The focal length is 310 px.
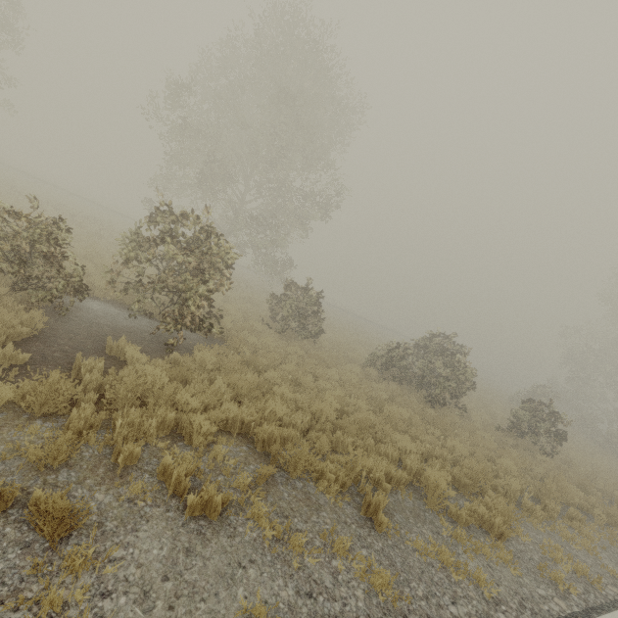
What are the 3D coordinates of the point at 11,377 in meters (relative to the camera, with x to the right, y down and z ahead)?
(-4.57, 1.05, 4.80)

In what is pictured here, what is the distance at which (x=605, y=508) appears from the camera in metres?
9.69

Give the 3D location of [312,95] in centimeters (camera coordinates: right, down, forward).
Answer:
(24, -1315, 1934)

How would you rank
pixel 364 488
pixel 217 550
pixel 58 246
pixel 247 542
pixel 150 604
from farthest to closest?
pixel 58 246 > pixel 364 488 > pixel 247 542 > pixel 217 550 > pixel 150 604

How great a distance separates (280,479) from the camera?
501 centimetres

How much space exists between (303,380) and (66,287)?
6442 mm

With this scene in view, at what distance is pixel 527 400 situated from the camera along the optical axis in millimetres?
14734

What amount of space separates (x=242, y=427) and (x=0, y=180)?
25376 millimetres

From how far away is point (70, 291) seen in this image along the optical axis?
7.48m

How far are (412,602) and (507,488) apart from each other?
19.4 feet

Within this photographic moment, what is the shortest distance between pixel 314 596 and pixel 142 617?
175 centimetres

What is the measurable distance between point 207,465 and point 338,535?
2037mm

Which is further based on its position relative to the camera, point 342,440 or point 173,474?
point 342,440

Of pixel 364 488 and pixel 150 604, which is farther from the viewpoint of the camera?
pixel 364 488

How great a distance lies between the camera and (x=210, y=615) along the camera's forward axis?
9.22 feet

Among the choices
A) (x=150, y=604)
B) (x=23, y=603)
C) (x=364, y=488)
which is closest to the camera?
(x=23, y=603)

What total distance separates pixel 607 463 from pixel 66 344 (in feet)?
97.2

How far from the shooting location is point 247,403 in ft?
22.2

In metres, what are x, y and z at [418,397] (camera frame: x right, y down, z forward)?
(4.76, 3.83, 13.59)

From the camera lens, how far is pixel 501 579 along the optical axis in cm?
504

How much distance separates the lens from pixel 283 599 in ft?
10.6

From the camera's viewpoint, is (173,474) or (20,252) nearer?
(173,474)
